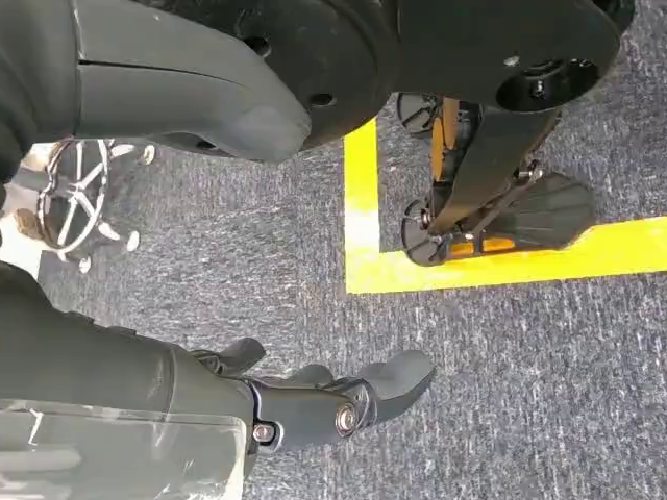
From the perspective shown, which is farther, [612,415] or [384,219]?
[384,219]

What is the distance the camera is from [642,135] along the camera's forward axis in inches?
19.72

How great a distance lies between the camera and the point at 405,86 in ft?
0.708

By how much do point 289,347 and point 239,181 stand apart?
32.8 centimetres

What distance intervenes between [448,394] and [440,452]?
0.237 feet

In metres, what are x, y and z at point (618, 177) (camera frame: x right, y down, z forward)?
(0.312, -0.079, 0.507)

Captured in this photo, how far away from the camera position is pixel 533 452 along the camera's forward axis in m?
0.507

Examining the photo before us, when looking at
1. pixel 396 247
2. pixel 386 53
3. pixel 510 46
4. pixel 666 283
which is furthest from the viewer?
pixel 396 247

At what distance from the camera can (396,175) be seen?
2.167ft

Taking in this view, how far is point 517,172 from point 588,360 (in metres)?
0.260

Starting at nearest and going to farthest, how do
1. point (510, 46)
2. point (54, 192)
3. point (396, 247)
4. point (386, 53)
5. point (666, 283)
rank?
1. point (386, 53)
2. point (510, 46)
3. point (666, 283)
4. point (396, 247)
5. point (54, 192)

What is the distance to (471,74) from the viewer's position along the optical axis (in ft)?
0.694

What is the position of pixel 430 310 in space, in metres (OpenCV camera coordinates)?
(0.127, 0.080, 0.601)

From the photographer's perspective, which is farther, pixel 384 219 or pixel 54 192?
pixel 54 192

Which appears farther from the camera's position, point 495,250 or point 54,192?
point 54,192

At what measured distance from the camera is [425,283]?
0.610 m

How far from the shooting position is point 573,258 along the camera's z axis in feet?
1.700

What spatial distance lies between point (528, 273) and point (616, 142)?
0.564 ft

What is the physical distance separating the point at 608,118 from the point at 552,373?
0.965ft

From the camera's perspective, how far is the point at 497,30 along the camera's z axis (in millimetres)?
185

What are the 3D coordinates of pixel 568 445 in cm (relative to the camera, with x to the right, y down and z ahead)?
(25.1, 21.0, 49.0)

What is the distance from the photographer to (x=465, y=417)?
55.4 cm

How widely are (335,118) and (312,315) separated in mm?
568
